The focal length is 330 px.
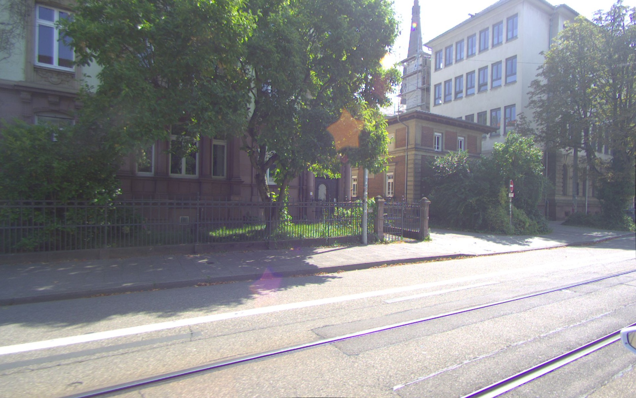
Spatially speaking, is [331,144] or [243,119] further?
[331,144]

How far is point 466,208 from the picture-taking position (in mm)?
18929

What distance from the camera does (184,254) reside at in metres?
8.74

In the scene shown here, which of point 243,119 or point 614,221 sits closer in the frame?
point 243,119

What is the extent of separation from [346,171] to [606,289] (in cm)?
1340

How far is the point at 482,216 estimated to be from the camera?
18.3 m

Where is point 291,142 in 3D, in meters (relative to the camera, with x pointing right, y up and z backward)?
(-0.85, 1.64, -9.41)

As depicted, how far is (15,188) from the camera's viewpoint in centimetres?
718

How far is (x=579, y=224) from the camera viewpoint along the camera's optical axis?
2358 centimetres

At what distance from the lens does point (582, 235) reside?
16591 mm

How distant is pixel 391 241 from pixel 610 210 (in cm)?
2194

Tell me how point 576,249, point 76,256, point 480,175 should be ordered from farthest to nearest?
point 480,175 > point 576,249 > point 76,256

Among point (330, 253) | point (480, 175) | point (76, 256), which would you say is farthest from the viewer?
point (480, 175)

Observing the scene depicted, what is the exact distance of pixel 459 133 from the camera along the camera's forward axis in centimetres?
2519

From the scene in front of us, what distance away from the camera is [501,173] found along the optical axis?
1782 cm

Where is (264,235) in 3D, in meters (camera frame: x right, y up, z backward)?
(-1.93, -1.13, -11.28)

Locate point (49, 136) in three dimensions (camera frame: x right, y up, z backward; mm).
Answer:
(-6194, 1417, -7452)

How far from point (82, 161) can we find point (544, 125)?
29.9m

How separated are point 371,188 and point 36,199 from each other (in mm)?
21668

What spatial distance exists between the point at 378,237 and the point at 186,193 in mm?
7663

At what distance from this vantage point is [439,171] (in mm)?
21635

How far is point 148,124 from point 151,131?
17 cm

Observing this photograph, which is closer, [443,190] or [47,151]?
[47,151]
